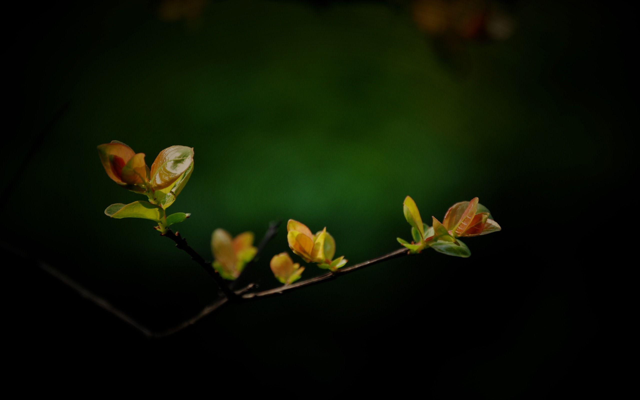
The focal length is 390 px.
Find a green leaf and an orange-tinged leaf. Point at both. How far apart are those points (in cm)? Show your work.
Green leaf: at (136, 210), depth ≈ 11.2 cm
Orange-tinged leaf: at (170, 166), depth ≈ 11.4 cm
Difference in the image plane ≈ 1.6 cm
Depth difference = 11.4 − 11.2 = 0.2 cm
Total distance = √(difference in the image plane² + depth difference²) = √(1.6² + 0.2²) = 1.6 cm
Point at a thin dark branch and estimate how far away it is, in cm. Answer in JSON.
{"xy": [324, 276], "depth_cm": 12.3}
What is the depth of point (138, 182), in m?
0.111
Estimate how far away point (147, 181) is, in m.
0.114
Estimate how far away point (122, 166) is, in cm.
11.0
